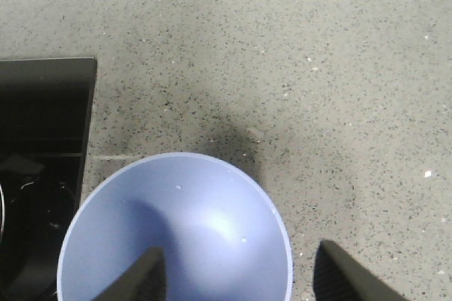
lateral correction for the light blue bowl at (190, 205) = 0.041 m to the left
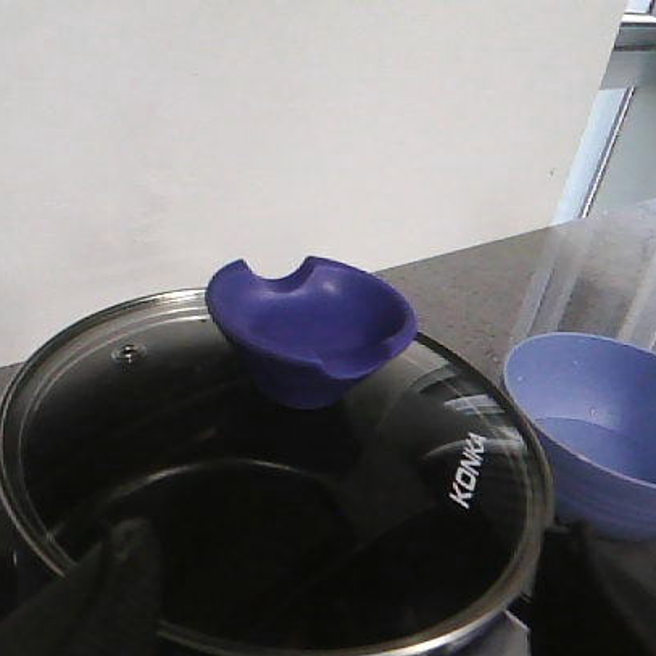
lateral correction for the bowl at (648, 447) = 0.193 m to the right
